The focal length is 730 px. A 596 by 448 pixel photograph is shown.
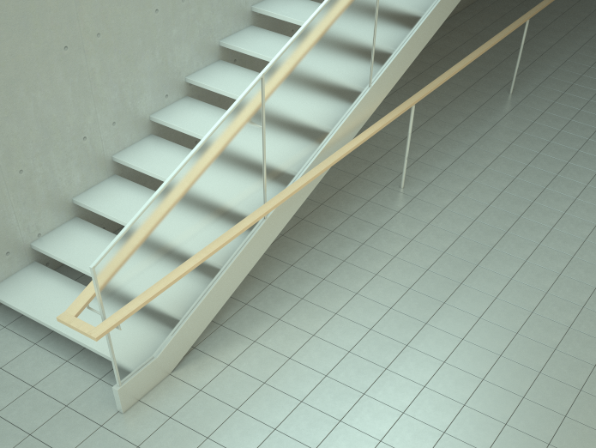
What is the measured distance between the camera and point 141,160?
6426 millimetres

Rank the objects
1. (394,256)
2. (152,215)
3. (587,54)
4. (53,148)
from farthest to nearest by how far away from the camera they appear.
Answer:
1. (587,54)
2. (394,256)
3. (53,148)
4. (152,215)

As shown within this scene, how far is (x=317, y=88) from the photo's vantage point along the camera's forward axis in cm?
583

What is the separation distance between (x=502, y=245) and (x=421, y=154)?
169 cm

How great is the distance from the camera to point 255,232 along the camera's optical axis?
567 cm

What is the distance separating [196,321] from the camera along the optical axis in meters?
5.33

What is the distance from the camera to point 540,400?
16.7 feet

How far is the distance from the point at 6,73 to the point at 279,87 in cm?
182

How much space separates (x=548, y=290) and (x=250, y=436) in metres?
2.96

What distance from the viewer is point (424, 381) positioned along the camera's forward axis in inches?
205

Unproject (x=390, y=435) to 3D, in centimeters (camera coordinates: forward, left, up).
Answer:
(476, -62, -139)

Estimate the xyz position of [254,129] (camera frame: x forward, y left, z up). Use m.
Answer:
(5.29, 0.29, 0.59)

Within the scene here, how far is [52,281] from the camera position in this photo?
19.1ft

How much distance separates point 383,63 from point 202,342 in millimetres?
2782

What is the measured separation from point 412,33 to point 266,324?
2.85m

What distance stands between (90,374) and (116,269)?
1.13 m

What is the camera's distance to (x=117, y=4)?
242 inches

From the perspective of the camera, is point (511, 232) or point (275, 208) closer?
point (275, 208)

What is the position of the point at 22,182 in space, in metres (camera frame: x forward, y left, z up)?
(5.77, 2.01, 0.27)

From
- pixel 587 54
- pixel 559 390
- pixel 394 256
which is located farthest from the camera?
pixel 587 54

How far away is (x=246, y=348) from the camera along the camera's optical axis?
216 inches

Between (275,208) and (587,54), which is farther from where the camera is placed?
(587,54)

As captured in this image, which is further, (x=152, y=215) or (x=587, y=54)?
(x=587, y=54)
